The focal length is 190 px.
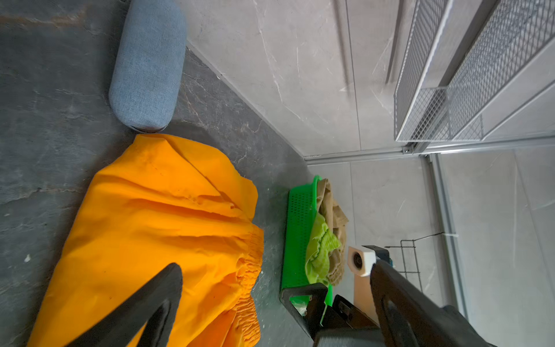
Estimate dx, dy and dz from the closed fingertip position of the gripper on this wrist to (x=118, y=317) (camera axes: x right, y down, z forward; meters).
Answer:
(-0.052, -0.003, -0.029)

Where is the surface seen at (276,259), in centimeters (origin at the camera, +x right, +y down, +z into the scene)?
(-0.4, 22.9, 50.4)

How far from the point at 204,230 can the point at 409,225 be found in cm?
74.9

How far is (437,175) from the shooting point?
68.7 cm

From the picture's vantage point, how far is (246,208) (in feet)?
1.142

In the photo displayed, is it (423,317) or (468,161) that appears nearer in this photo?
(423,317)

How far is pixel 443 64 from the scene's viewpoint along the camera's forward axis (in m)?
0.349

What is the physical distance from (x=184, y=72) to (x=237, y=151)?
0.154 m

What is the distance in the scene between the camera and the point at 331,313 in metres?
0.292

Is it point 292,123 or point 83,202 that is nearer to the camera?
point 83,202

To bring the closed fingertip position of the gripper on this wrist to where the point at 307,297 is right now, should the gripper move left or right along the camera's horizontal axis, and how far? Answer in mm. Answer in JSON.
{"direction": "right", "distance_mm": 48}

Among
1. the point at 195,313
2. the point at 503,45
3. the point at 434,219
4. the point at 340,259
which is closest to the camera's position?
the point at 195,313

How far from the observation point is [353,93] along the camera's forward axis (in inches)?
17.25

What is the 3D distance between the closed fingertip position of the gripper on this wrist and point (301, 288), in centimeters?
23.3

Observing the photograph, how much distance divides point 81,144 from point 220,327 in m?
0.252

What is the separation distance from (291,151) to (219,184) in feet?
1.381

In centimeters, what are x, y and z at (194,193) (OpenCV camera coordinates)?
(-10.5, 3.4, 24.4)

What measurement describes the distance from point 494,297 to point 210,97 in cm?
93.6

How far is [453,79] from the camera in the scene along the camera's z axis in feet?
1.133

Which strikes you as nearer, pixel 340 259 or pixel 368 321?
pixel 368 321

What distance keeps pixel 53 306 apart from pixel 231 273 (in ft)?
0.578

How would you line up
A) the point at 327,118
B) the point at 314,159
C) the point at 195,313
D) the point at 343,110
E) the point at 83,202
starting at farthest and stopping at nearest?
the point at 314,159 > the point at 327,118 > the point at 343,110 > the point at 195,313 > the point at 83,202

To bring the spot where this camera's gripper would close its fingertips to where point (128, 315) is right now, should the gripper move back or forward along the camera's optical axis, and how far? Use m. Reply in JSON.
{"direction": "back", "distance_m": 0.029}

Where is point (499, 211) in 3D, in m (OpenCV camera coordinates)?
(0.707, 0.139, 0.618)

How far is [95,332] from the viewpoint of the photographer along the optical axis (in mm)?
59

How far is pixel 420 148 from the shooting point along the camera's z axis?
67.7 centimetres

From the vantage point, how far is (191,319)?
0.209m
